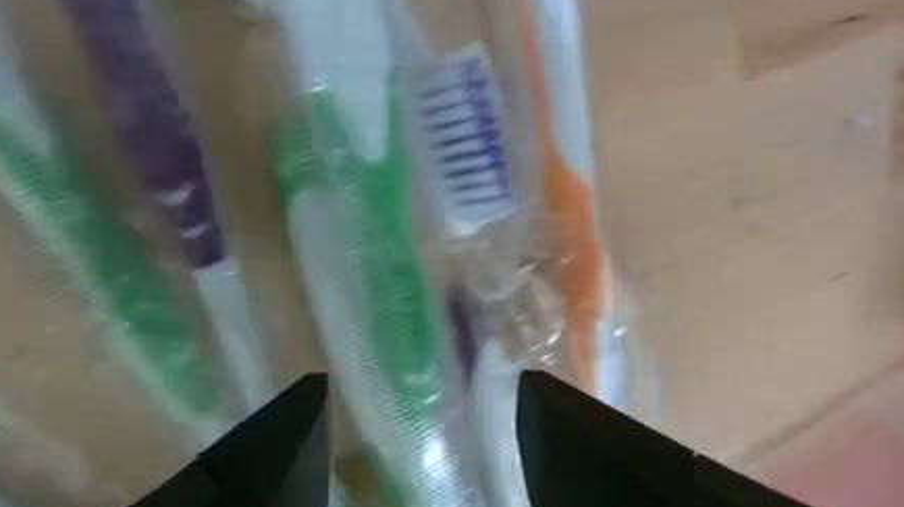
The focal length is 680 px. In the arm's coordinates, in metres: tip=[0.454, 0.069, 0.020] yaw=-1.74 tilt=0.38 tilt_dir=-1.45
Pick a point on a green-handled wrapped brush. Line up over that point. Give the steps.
Green-handled wrapped brush: at (379, 318)
Going straight down, the gripper lands at: (393, 368)
Error right in the picture ≈ -0.003 m
Error up in the picture ≈ 0.011 m
Picture right, in the arm's axes = (cos(yaw), sin(yaw)) = (cos(-1.74), sin(-1.74)) = (-0.168, -0.986)
Picture up, in the arm's axes = (-sin(yaw), cos(yaw)) = (0.986, -0.168)
Move = error right × picture right + error up × picture up = -0.003 × (-0.168, -0.986) + 0.011 × (0.986, -0.168) = (0.011, 0.001) m
Target = tip + move = (0.454, 0.069) + (0.011, 0.001) = (0.465, 0.070) m
Distance to move = √(0.011² + 0.001²) = 0.011 m
Already lined up (within 0.02 m)? 0.011 < 0.02, so yes
